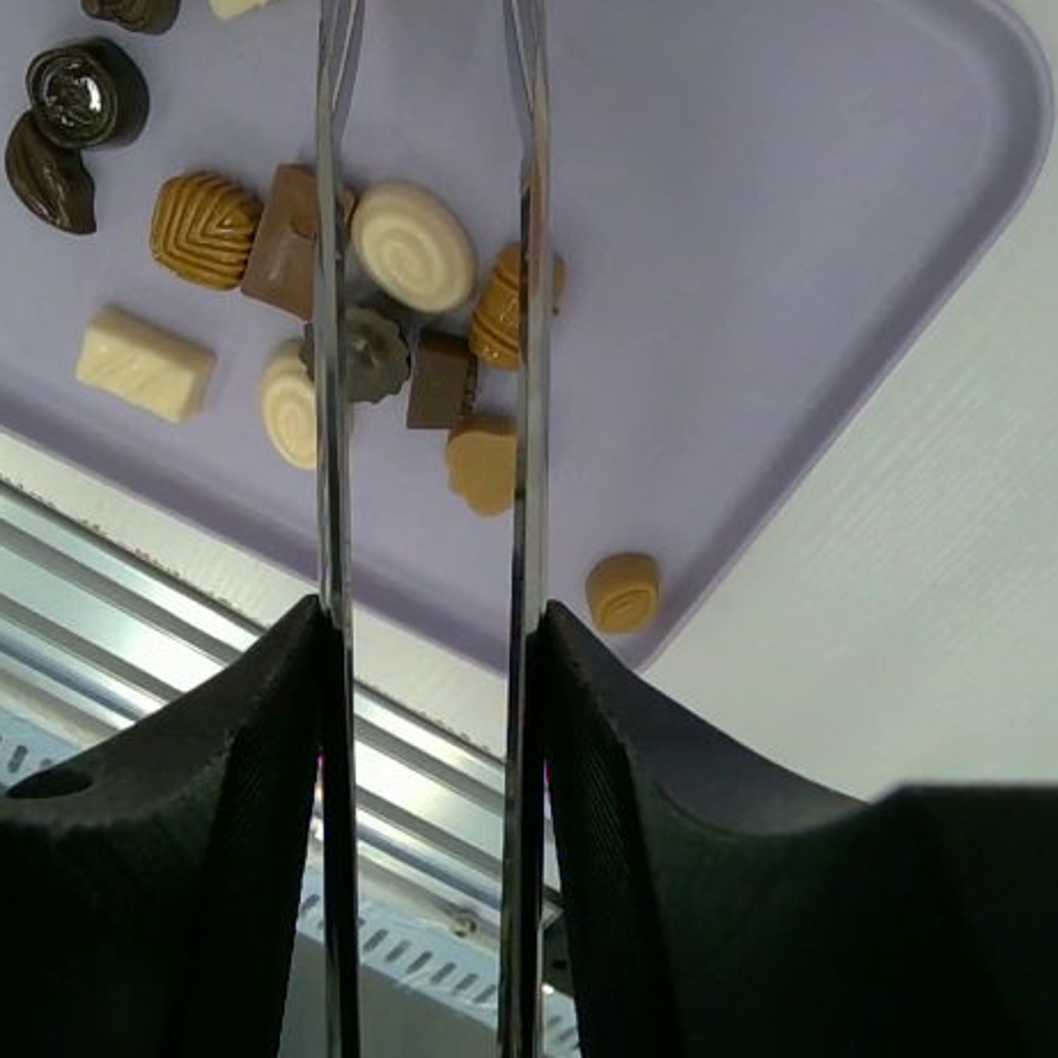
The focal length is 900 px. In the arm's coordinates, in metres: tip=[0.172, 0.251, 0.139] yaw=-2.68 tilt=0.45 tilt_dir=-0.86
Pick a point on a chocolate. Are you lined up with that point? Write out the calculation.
Chocolate: pixel (86, 88)
Where the gripper would land: (489, 389)
Gap right in the picture ≈ -0.101 m
Gap up in the picture ≈ 0.079 m
Picture right, in the arm's axes = (cos(yaw), sin(yaw)) = (cos(-2.68), sin(-2.68)) = (-0.895, -0.445)
Picture up, in the arm's axes = (-sin(yaw), cos(yaw)) = (0.445, -0.895)
Move = gap right × picture right + gap up × picture up = -0.101 × (-0.895, -0.445) + 0.079 × (0.445, -0.895) = (0.126, -0.026) m
Goal = tip + move = (0.172, 0.251) + (0.126, -0.026) = (0.298, 0.225) m
Length of the move = √(0.126² + (-0.026)²) = 0.129 m
Lined up (within 0.02 m)? 0.129 ≥ 0.02, so no
